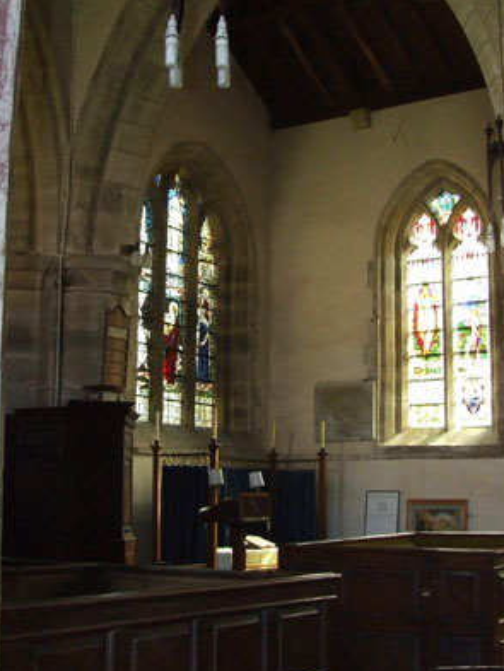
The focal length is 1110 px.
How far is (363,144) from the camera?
1252cm

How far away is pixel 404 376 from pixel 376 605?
20.3ft

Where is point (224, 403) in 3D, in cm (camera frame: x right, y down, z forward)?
(-30, 76, 1243)

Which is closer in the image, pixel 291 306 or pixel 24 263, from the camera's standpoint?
pixel 24 263

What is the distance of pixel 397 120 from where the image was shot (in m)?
12.3

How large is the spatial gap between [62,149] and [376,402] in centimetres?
446

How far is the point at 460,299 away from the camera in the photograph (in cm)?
1190

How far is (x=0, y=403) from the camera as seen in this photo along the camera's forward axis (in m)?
2.28

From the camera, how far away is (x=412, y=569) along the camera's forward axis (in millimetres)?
5923

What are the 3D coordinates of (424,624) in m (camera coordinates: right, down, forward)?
(0.90, 1.51, 5.85)

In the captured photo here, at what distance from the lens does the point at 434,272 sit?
12.1 meters

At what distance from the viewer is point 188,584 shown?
15.0 ft

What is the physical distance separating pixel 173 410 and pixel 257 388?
1.14m

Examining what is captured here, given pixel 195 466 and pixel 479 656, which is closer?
pixel 479 656

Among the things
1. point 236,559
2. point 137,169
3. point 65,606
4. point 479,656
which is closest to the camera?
point 65,606

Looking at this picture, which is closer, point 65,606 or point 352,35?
point 65,606

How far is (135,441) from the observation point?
10830mm

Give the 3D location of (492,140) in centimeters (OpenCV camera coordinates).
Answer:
(156, -126, 716)

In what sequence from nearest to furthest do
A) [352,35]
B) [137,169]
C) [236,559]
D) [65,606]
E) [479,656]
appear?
1. [65,606]
2. [479,656]
3. [236,559]
4. [137,169]
5. [352,35]

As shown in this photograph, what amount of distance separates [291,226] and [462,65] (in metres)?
2.66

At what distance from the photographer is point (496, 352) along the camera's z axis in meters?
11.3

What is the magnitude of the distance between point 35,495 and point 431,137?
604 cm

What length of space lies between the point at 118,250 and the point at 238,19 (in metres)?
3.89
